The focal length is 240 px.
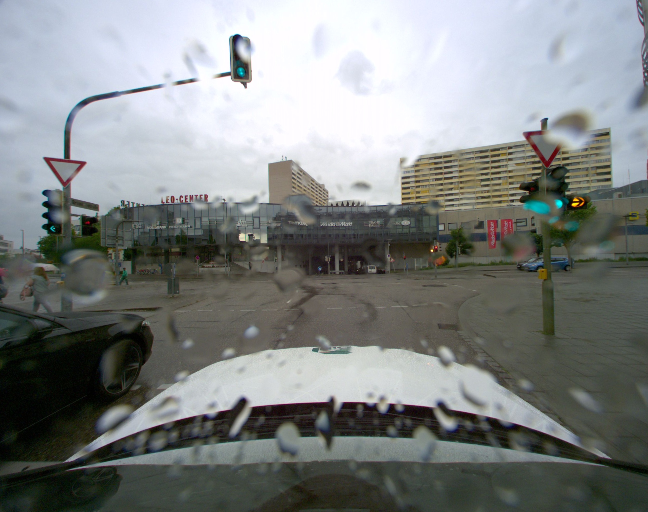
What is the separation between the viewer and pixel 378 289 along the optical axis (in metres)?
12.6

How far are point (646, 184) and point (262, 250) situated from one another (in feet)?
148

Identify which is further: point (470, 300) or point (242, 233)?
point (242, 233)

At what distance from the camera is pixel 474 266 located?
1471 inches

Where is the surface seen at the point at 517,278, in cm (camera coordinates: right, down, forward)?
(1343, 168, 1723)

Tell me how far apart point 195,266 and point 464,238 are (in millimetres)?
48291

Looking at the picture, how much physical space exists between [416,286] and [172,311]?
11999mm

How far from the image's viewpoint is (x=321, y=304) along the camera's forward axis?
8.66 m

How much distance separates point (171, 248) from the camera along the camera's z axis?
4708 cm

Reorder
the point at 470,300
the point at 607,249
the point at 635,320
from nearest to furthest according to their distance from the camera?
the point at 635,320 → the point at 470,300 → the point at 607,249

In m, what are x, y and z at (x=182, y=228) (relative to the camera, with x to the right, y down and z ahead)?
(-24.88, -4.46, 41.38)

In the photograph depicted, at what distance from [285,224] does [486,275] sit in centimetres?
3445

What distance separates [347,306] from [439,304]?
3.04m

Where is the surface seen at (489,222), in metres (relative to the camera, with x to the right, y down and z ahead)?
(28.15, -5.58, 42.51)

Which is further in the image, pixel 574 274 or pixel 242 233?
pixel 242 233

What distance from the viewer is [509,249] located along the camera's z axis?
46.9 meters

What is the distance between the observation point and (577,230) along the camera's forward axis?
1263 inches

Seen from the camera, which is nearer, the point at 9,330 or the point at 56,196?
the point at 9,330

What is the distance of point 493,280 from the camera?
53.4ft

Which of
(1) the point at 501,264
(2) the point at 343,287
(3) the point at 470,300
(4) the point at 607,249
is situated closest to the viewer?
(3) the point at 470,300

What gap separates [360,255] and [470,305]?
5025 cm

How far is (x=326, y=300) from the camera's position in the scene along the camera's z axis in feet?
31.6

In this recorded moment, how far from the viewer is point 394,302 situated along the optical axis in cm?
863
